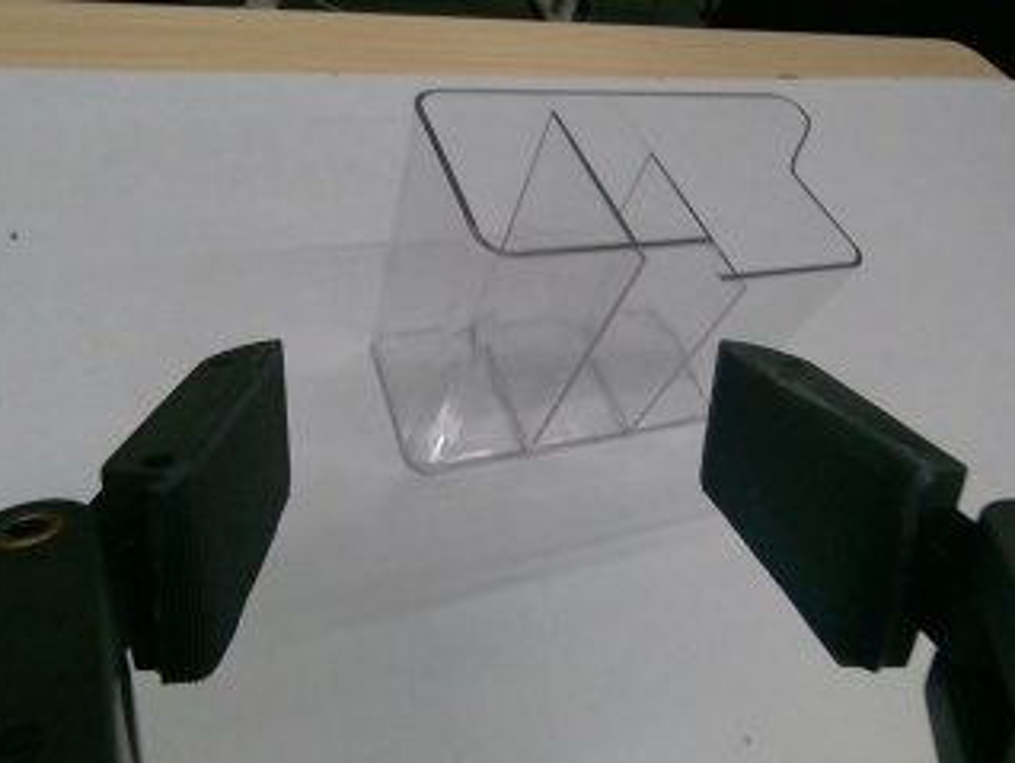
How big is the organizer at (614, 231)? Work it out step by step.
Physical size ≈ 13.6 cm
Edges: (384, 280), (837, 280)
Size in the image = 837 − 384 = 453 px
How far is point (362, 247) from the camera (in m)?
0.284
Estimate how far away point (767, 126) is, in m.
0.222
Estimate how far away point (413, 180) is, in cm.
18.5
